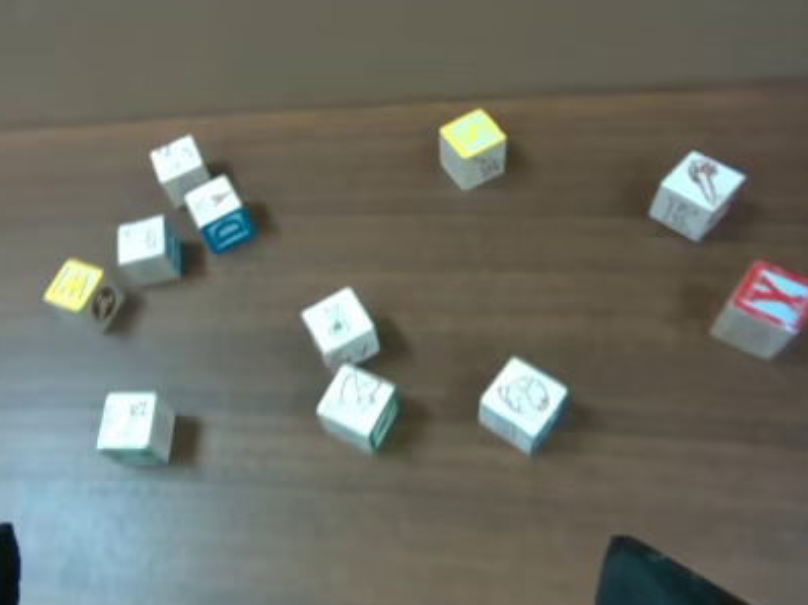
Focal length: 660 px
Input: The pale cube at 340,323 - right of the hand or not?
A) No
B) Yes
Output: B) Yes
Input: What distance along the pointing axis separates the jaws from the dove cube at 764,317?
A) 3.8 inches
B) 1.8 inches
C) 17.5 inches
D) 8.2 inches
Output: D) 8.2 inches
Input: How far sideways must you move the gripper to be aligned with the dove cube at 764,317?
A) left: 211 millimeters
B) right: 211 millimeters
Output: B) right: 211 millimeters
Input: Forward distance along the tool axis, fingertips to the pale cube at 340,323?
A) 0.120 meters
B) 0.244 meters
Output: B) 0.244 meters
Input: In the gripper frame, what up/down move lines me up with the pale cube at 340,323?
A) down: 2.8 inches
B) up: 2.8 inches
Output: A) down: 2.8 inches
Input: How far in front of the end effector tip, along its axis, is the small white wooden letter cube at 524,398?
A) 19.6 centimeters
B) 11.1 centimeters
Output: A) 19.6 centimeters
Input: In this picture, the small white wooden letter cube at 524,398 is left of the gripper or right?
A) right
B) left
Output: A) right
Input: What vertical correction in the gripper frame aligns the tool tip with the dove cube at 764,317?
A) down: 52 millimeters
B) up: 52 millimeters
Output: A) down: 52 millimeters
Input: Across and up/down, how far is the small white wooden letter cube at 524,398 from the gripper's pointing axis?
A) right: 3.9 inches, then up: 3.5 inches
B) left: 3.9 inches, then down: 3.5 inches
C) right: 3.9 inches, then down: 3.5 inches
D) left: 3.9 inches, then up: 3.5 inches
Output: C) right: 3.9 inches, then down: 3.5 inches
